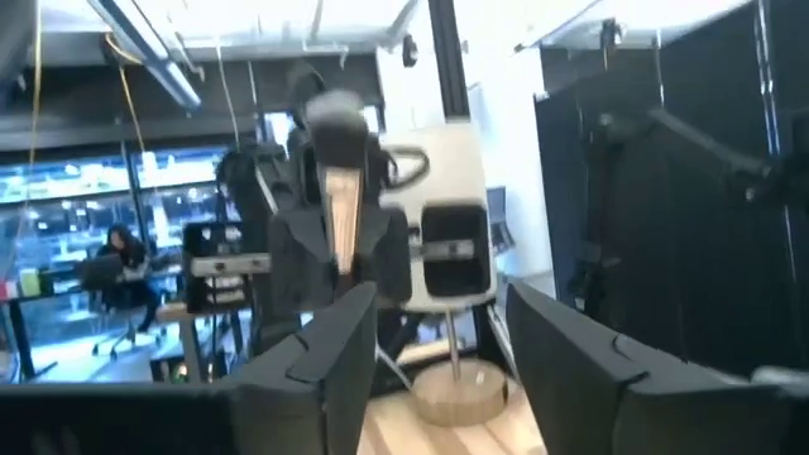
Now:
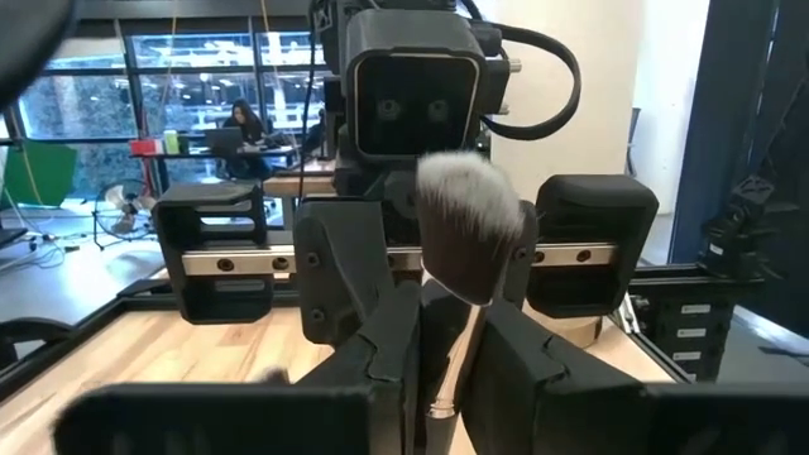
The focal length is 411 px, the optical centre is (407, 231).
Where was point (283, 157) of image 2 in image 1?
[172, 278]
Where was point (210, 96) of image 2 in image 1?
[75, 223]
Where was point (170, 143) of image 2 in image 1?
[27, 284]
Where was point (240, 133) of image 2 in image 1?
[120, 260]
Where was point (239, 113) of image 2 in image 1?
[117, 238]
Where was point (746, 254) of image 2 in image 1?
[603, 301]
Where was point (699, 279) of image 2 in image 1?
hidden
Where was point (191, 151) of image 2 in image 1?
[56, 288]
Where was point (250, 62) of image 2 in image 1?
[125, 184]
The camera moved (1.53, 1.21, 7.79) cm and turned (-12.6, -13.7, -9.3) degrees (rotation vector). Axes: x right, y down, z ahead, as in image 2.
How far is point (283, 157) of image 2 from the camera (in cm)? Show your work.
Same point in image 1: (172, 278)
Lens distortion: small
Without the rotation = (172, 278) rotated by (12.6, 13.7, 9.3) degrees = (290, 159)
Disparity in x = 290 - 283 = 7 px, too small to triangulate
Estimated depth ≈ 378.8 cm
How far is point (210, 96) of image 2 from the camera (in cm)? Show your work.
Same point in image 1: (75, 223)
Lens distortion: small
Without the rotation = (75, 223) rotated by (12.6, 13.7, 9.3) degrees = (216, 97)
Disparity in x = 216 - 210 = 6 px, too small to triangulate
Estimated depth ≈ 423.2 cm
